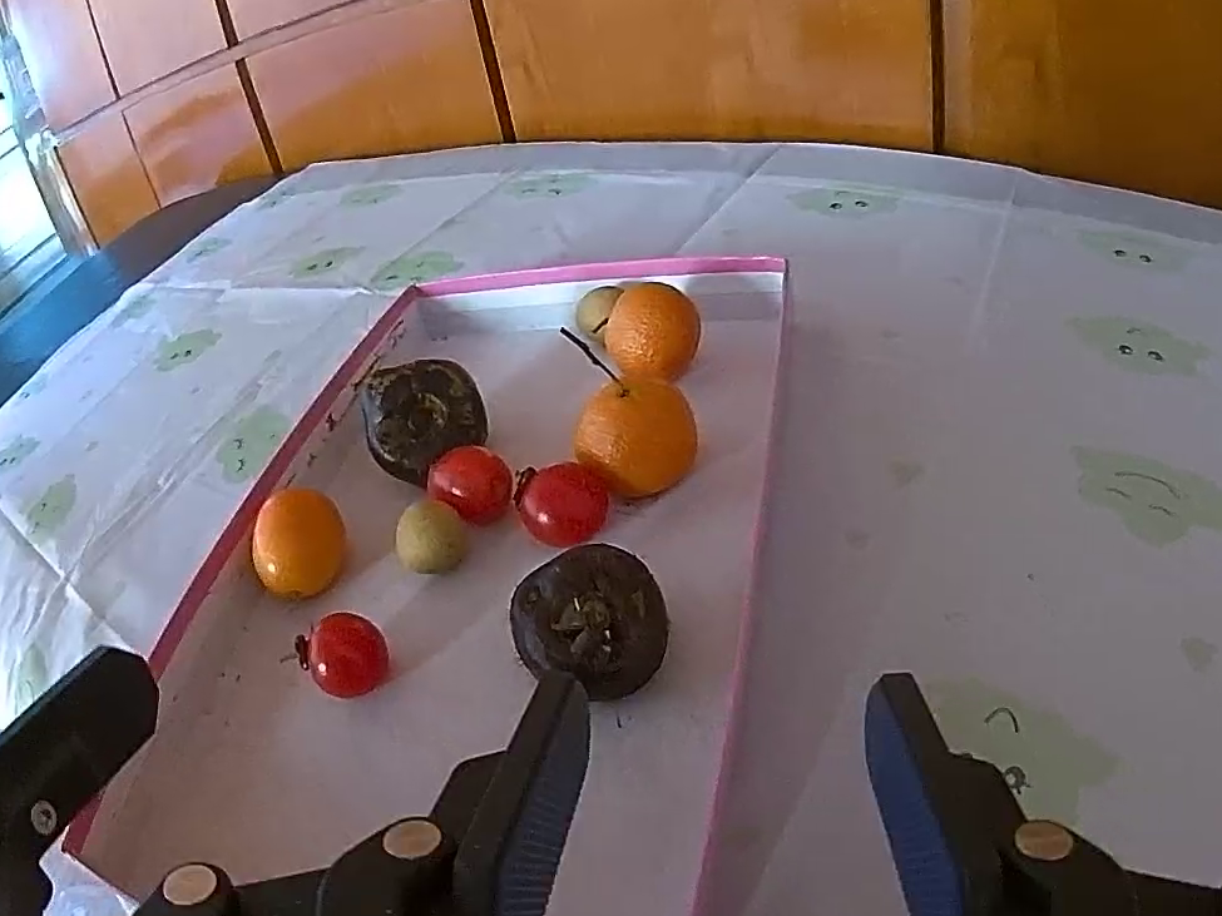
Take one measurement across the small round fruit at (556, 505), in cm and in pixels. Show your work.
Real size ≈ 3.0 cm
Endpoints: (519, 513), (610, 495)
Size in the image = sqrt((610 - 519)^2 + (513 - 495)^2) = 93 px
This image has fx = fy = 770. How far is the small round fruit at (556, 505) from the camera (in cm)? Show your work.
Distance from the camera = focal length * real size / size in the image = 770 * 3.0 / 93 = 24.8 cm
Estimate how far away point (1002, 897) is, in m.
0.071
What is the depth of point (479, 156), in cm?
57.6
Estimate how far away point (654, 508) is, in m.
0.257
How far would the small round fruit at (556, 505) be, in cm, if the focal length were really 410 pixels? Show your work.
Distance from the camera = focal length * real size / size in the image = 410 * 3.0 / 93 = 13.2 cm
